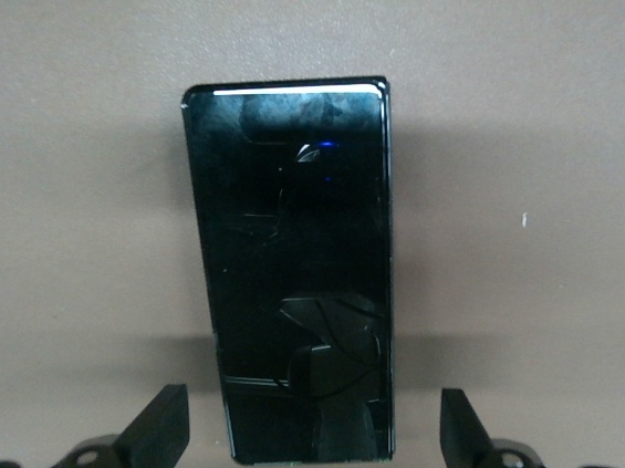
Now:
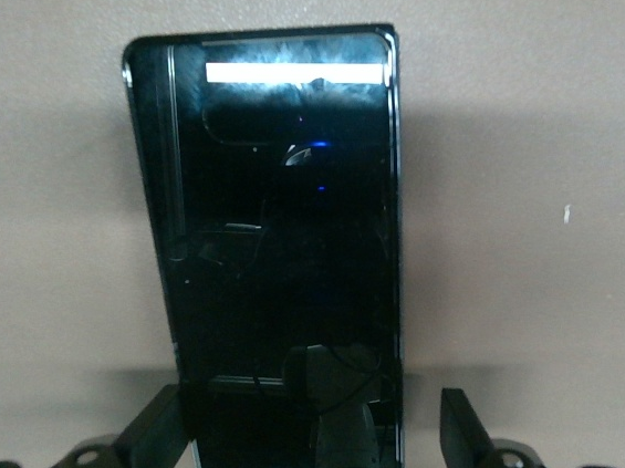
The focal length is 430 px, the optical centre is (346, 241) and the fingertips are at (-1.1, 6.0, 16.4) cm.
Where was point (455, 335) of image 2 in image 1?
[436, 312]
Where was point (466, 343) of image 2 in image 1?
[446, 319]
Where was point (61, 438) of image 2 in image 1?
[102, 394]
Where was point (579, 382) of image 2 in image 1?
[539, 353]
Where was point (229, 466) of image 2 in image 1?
[254, 421]
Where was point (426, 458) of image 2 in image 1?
[412, 417]
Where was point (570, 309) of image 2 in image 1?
[530, 295]
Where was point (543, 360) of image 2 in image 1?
[509, 334]
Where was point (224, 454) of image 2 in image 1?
[250, 410]
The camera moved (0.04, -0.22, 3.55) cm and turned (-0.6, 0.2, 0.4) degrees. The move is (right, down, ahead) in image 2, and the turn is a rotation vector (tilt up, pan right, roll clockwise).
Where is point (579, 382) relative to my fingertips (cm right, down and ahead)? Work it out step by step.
In image 1: (539, 353)
Lens distortion: small
With the camera's turn undone = (539, 353) rotated by (0.6, -0.2, -0.4) degrees = (537, 347)
Shift in x = 537 − 579 = -42 px
Pixels from centre = 537 − 346 = 191 px
Depth = (focal length × move right − pixels from centre × move ahead) / shift = (430 × 0.04 − 191 × 3.55) / (-42) = (17.2 − 678.05) / (-42) = -660.85 / (-42) = 15.7 cm
Right of the camera = (x − centre x) × depth / focal length = (579 − 346) × 15.7 / 430 = 8.5 cm
Down from the camera = (y − centre y) × depth / focal length = (382 − 241) × 15.7 / 430 = 5.1 cm
Offset = (right, down, depth) − fingertips = (8.5, 5.1, 15.7) − (-1.1, 6.0, 16.4) = (9.6, -0.9, -0.7) cm
Is that point where the fingertips would close? no
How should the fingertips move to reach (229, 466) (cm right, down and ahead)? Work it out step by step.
In image 1: (254, 421)
Lens distortion: small
With the camera's turn undone = (254, 421) rotated by (0.6, -0.2, -0.4) degrees = (254, 417)
Shift in y = 417 − 466 = -49 px
Pixels from centre = 417 − 241 = 176 px
Depth = (focal length × move down − pixels from centre × move ahead) / shift = (430 × (-0.22) − 176 × 3.55) / (-49) = (-94.6 − 624.8) / (-49) = -719.4 / (-49) = 14.7 cm
Right of the camera = (x − centre x) × depth / focal length = (229 − 346) × 14.7 / 430 = -4.0 cm
Down from the camera = (y − centre y) × depth / focal length = (466 − 241) × 14.7 / 430 = 7.7 cm
Offset = (right, down, depth) − fingertips = (-4.0, 7.7, 14.7) − (-1.1, 6.0, 16.4) = (-2.9, 1.7, -1.7) cm
Is that point where the fingertips would close? maybe
